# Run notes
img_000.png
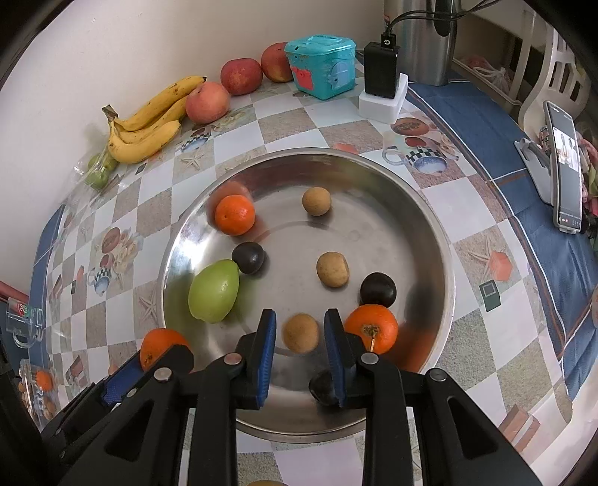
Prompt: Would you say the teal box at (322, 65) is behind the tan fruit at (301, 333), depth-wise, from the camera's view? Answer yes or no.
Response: Yes.

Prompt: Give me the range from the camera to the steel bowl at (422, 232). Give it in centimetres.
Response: 15.4

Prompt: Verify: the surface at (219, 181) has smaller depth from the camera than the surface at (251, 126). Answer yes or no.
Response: Yes.

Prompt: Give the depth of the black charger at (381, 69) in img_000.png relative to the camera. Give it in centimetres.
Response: 17.6

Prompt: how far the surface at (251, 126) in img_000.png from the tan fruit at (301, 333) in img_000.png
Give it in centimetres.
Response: 26.7

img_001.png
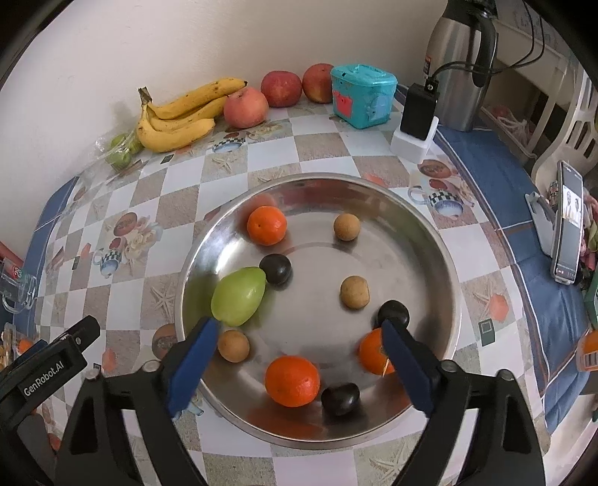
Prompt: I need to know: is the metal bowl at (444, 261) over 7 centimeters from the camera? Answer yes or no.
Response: Yes.

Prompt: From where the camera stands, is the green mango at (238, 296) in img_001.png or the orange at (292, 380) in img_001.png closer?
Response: orange

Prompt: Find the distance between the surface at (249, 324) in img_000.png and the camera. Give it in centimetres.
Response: 18.0

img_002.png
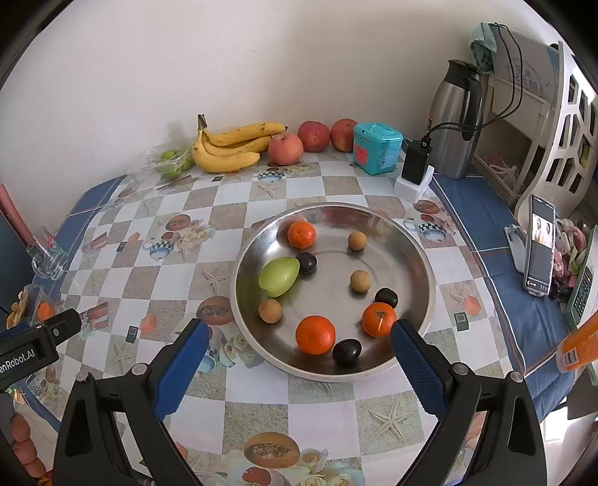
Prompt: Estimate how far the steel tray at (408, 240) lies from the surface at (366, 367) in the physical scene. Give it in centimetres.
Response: 16.8

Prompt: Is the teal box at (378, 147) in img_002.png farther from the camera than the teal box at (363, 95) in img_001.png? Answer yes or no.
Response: Yes.

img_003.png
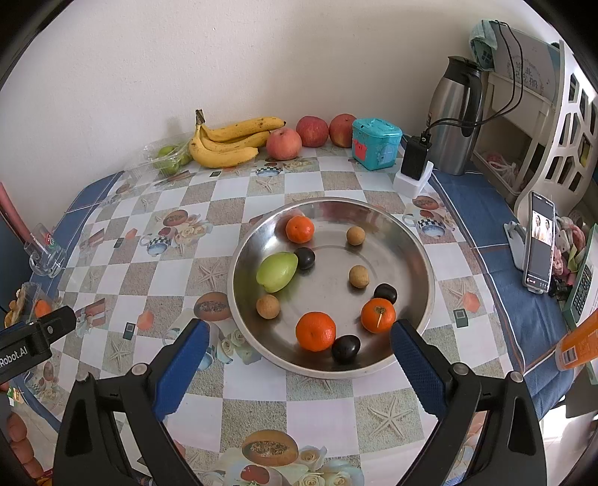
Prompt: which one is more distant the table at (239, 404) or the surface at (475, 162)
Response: surface at (475, 162)

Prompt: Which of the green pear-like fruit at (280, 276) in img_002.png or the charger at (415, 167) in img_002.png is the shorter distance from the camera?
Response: green pear-like fruit

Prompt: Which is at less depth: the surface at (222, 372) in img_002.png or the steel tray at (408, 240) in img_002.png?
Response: surface at (222, 372) in img_002.png

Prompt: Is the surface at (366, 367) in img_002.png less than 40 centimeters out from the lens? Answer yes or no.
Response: Yes.

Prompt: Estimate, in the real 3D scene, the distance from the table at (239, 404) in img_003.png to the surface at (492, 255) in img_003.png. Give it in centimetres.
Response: 41.2

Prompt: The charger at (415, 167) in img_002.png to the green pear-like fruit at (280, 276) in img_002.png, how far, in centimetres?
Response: 28.4

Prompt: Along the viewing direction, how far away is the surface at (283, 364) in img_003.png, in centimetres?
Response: 18.7

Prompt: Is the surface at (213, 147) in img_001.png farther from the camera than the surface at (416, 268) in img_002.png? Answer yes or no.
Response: Yes.

